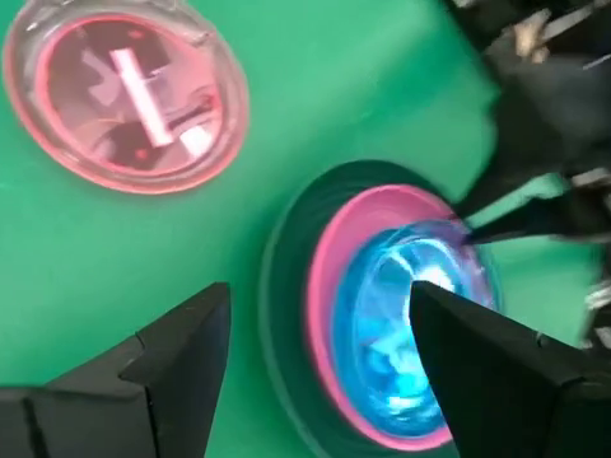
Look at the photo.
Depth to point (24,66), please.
Around 25.6 cm.
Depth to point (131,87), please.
Around 29.3 cm.
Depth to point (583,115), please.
Around 21.7 cm.
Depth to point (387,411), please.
Around 30.8 cm.
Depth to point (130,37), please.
Around 30.0 cm.
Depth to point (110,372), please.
Around 5.9 cm.
